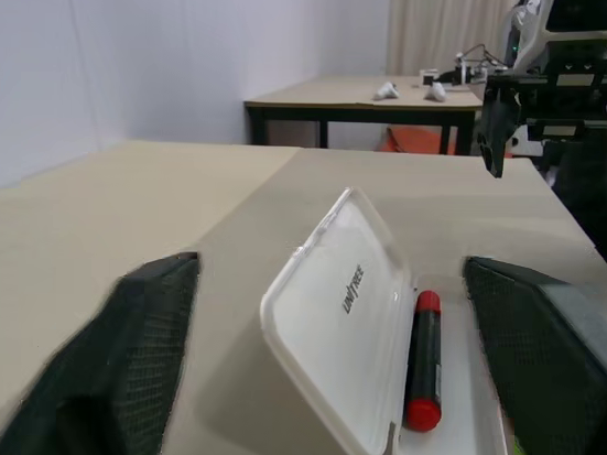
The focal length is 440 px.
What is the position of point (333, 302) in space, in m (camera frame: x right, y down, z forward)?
(0.016, 0.040, 0.231)

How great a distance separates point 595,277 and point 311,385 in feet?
1.05

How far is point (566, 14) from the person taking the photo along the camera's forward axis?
259 mm

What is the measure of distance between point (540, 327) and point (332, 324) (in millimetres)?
156

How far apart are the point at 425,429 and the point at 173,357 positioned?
0.18 meters

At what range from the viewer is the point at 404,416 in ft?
0.76

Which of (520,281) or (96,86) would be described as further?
(96,86)

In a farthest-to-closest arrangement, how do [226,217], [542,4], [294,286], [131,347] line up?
1. [226,217]
2. [542,4]
3. [294,286]
4. [131,347]

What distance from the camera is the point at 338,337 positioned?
0.22 metres

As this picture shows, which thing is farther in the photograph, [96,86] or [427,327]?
[96,86]

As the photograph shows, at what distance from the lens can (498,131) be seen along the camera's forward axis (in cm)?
28.7

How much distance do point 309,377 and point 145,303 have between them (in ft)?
0.43

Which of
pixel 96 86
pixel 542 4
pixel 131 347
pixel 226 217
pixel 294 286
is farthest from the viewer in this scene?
pixel 96 86

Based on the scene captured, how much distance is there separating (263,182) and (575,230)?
0.40 meters

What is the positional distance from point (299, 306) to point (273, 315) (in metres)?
0.02

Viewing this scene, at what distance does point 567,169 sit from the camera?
92.4cm

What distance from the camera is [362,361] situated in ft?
0.76

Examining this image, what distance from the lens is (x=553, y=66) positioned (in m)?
0.27

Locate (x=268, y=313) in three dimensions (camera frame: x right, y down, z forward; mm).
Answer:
(-15, 36, 180)

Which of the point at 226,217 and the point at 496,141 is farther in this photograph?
the point at 226,217

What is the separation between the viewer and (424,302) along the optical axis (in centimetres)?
31.6

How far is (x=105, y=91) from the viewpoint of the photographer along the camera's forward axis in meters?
0.81

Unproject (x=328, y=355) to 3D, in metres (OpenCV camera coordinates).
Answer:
(0.012, 0.061, 0.206)
